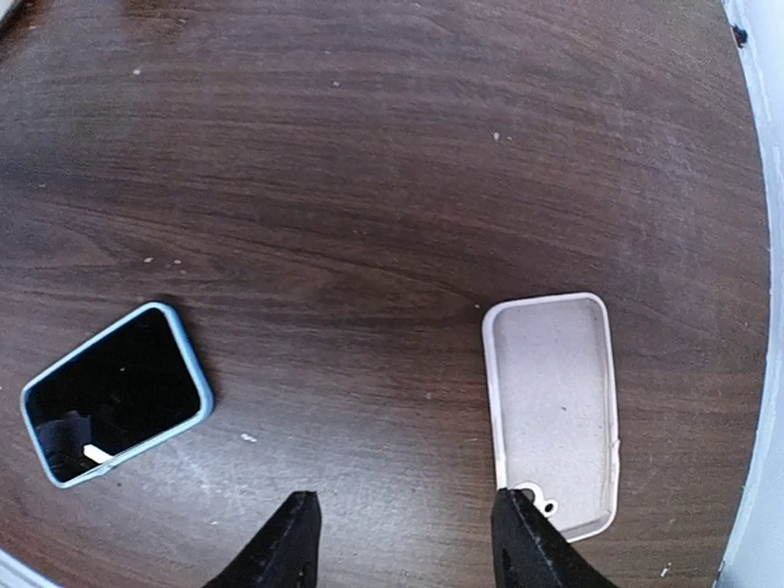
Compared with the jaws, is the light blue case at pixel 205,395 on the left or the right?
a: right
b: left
b
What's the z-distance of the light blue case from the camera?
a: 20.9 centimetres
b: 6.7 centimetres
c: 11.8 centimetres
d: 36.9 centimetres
a
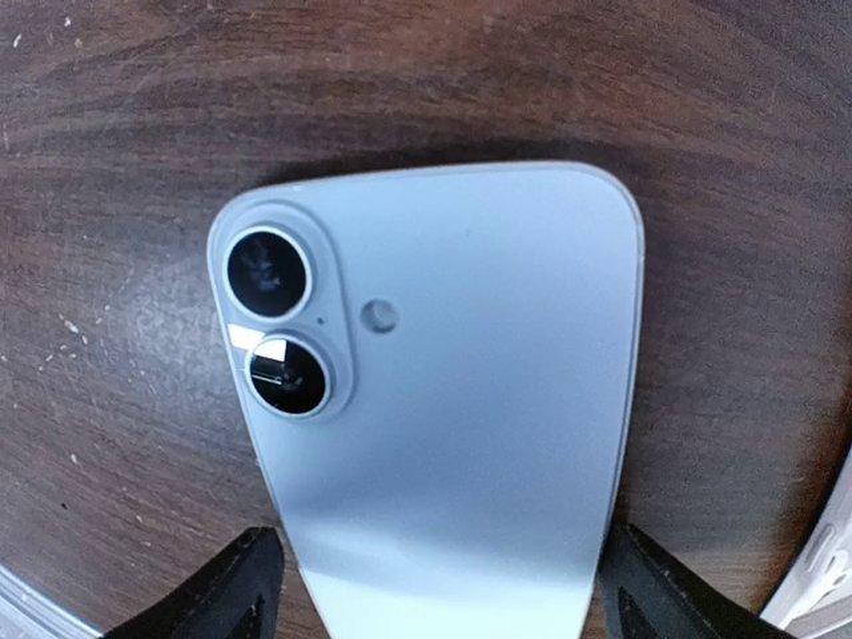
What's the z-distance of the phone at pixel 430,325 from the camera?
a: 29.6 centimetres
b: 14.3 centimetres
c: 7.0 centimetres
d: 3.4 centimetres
c
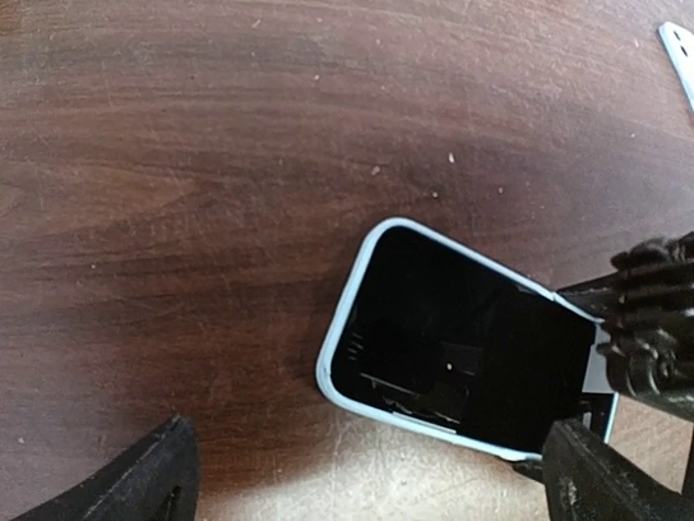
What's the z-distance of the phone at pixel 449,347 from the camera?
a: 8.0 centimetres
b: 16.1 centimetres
b
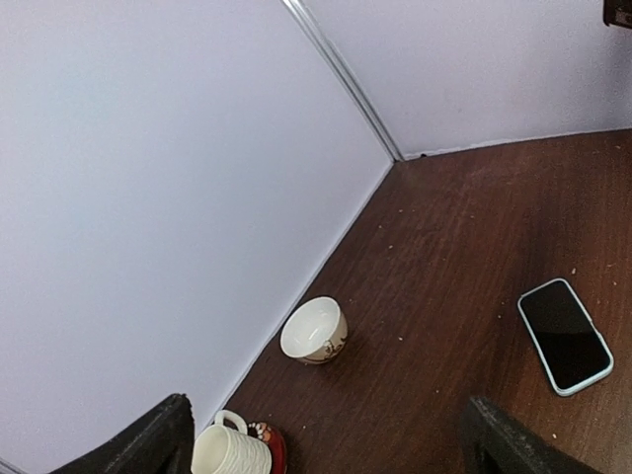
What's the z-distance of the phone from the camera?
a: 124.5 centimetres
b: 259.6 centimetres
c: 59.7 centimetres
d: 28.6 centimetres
d
